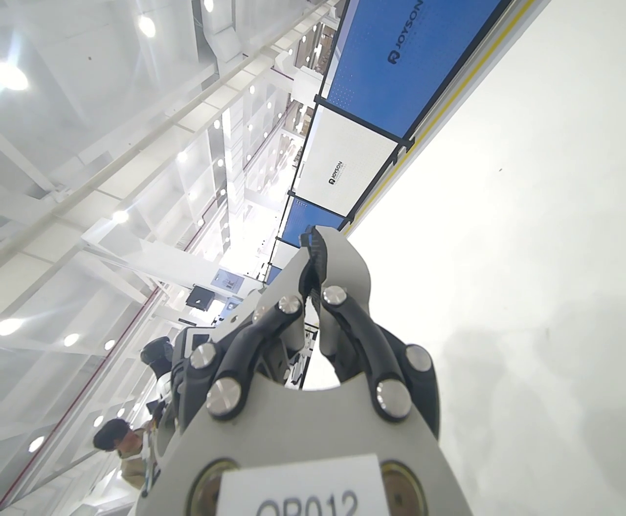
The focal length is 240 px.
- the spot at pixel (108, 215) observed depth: 135.1 in
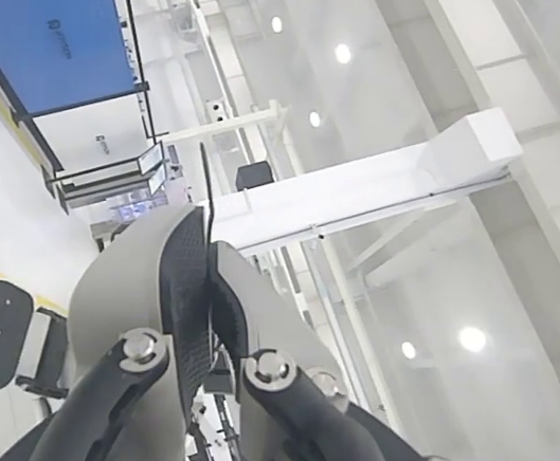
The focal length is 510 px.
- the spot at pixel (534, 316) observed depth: 133.1 in
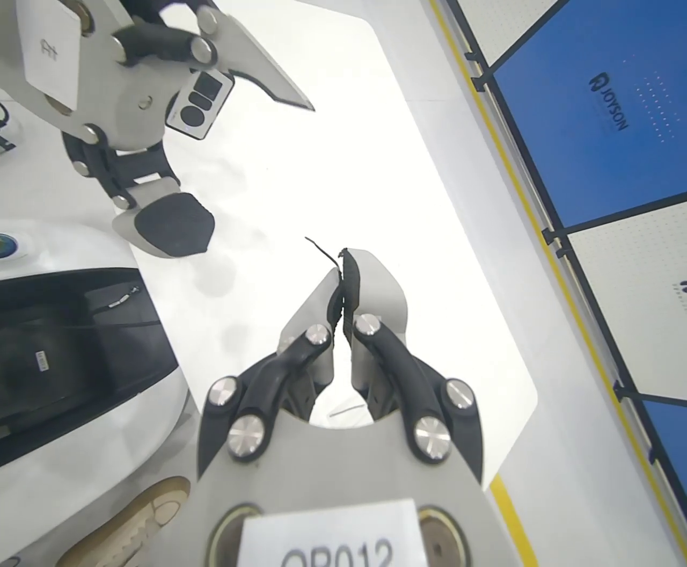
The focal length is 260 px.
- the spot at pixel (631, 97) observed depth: 56.3 in
